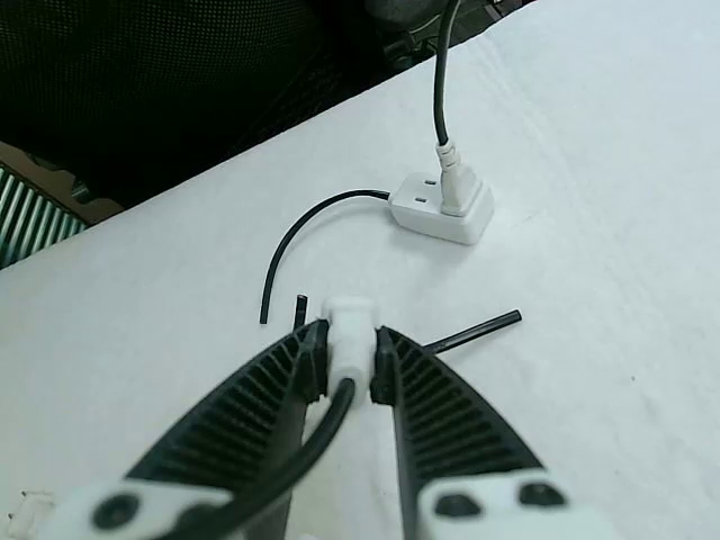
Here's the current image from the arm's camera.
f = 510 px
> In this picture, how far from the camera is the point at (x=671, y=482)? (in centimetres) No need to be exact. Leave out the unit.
18
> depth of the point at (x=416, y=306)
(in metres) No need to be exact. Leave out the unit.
0.26
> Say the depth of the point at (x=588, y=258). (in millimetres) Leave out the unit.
231
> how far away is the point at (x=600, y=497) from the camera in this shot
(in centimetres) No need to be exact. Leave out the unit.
18
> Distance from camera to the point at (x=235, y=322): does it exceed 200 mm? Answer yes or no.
yes
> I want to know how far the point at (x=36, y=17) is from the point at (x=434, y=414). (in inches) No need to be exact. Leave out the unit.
19
